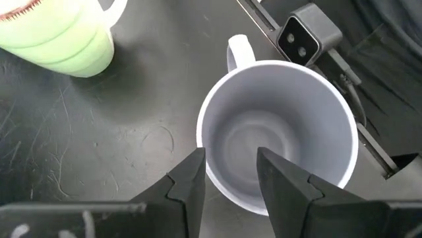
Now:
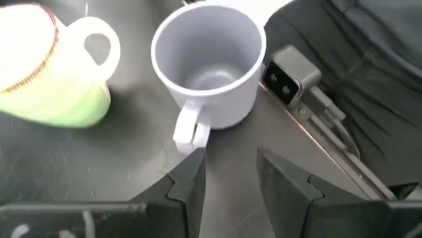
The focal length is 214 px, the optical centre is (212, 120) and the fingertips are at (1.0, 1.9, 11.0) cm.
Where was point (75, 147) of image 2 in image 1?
[75, 96]
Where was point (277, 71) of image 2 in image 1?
[296, 30]
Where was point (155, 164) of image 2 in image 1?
[159, 123]
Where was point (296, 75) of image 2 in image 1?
[316, 34]
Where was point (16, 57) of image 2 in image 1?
out of view
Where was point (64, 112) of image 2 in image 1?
[64, 55]
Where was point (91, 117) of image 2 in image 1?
[92, 66]
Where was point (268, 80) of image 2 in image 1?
[284, 41]
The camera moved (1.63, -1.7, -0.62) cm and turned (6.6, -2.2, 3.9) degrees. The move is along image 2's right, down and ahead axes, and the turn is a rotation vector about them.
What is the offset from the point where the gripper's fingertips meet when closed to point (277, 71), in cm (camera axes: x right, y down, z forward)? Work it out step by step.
In image 1: (296, 30)
Lens distortion: small
Corrected for the turn = (296, 30) rotated by (-6.6, 2.2, -3.9) degrees = (296, 51)
Disparity in y = 51 − 71 = -20 px
Pixels from centre = 51 − 120 = -69 px
Depth = (focal length × move down − pixels from centre × move ahead) / disparity = (214 × (-1.7) − (-69) × (-0.62)) / (-20) = (-363.8 − 42.78) / (-20) = -406.58 / (-20) = 20.3 cm
Right of the camera = (x − centre x) × depth / focal length = (277 − 212) × 20.3 / 214 = 6.2 cm
Down from the camera = (y − centre y) × depth / focal length = (71 − 120) × 20.3 / 214 = -4.6 cm
Offset = (right, down, depth) − fingertips = (6.2, -4.6, 20.3) − (1.0, 1.9, 11.0) = (5.2, -6.5, 9.3) cm
Would the fingertips close on that exact spot? no
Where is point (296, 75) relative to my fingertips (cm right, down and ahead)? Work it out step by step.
In image 1: (316, 34)
Lens distortion: small
Corrected for the turn = (316, 34) rotated by (-6.6, 2.2, -3.9) degrees = (317, 53)
Disparity in y = 53 − 75 = -22 px
Pixels from centre = 53 − 120 = -67 px
Depth = (focal length × move down − pixels from centre × move ahead) / disparity = (214 × (-1.7) − (-67) × (-0.62)) / (-22) = (-363.8 − 41.54) / (-22) = -405.34 / (-22) = 18.4 cm
Right of the camera = (x − centre x) × depth / focal length = (296 − 212) × 18.4 / 214 = 7.2 cm
Down from the camera = (y − centre y) × depth / focal length = (75 − 120) × 18.4 / 214 = -3.9 cm
Offset = (right, down, depth) − fingertips = (7.2, -3.9, 18.4) − (1.0, 1.9, 11.0) = (6.2, -5.8, 7.4) cm
Would the fingertips close on that exact spot? no
